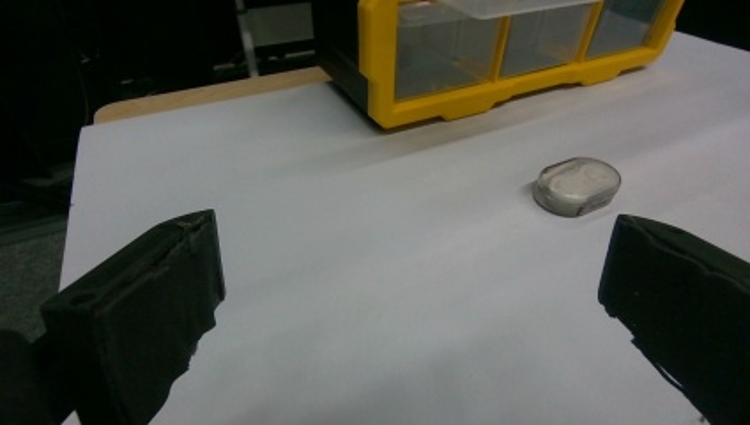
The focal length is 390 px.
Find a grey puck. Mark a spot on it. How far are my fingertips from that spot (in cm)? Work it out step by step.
Where the fingertips would meet: pixel (407, 238), depth: about 11.4 cm
Grey puck: pixel (577, 185), depth: about 27.0 cm
Ahead = object depth - fingertip depth = 27.0 - 11.4 = 15.6 cm
Right of the fingertips: about 13.3 cm
Down from the fingertips: about -2.7 cm
Total distance = sqrt(ahead^2 + right^2 + down^2) = sqrt(15.6^2 + 13.3^2 + (-2.7)^2) = 20.7 cm
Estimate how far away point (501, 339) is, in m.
0.200
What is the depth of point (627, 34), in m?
0.437
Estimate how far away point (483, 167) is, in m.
0.315
